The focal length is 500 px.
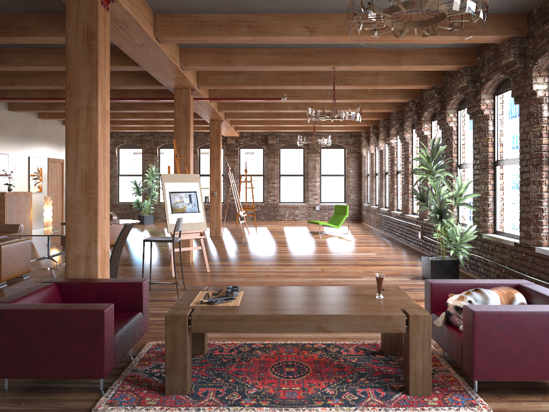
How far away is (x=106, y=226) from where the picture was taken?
4.53m

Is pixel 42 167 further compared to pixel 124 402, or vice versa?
pixel 42 167

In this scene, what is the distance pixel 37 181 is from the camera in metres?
13.1

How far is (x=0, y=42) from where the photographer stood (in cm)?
598

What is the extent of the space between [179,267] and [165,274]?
619mm

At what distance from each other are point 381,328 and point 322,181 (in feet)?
48.9

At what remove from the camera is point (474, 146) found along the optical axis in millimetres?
7395

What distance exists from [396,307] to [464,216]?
539 centimetres

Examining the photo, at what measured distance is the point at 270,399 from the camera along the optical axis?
326 centimetres

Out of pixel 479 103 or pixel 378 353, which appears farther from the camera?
pixel 479 103

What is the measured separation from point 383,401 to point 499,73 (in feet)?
16.1

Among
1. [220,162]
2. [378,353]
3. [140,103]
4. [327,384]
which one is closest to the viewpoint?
[327,384]

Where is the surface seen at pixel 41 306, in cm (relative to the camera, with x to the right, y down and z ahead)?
(-154, 66, 333)

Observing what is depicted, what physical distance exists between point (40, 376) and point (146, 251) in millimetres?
7256

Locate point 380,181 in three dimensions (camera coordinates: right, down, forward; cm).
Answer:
(311, -73, 1452)

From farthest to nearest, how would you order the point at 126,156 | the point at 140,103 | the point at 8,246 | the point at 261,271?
the point at 126,156, the point at 140,103, the point at 261,271, the point at 8,246

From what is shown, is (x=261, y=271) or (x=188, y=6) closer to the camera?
(x=188, y=6)

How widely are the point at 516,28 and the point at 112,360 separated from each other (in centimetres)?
547

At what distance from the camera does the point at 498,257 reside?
6.63 metres

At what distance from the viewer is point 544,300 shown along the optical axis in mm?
3626

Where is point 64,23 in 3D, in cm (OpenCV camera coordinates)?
(-245, -213, 571)

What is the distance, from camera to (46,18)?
5709mm

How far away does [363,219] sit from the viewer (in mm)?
17449
